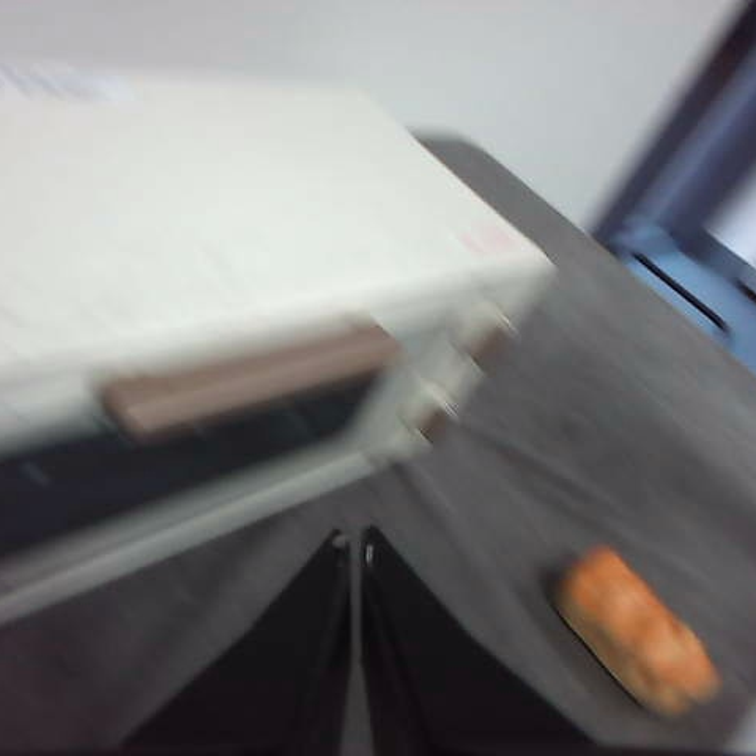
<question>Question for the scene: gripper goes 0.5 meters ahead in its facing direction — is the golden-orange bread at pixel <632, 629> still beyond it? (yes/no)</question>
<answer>No</answer>
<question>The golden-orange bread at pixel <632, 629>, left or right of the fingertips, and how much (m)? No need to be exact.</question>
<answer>Right 0.18 meters</answer>
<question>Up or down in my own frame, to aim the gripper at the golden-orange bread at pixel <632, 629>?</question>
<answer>Down</answer>
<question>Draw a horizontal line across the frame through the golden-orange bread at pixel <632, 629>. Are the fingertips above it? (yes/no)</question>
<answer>Yes</answer>
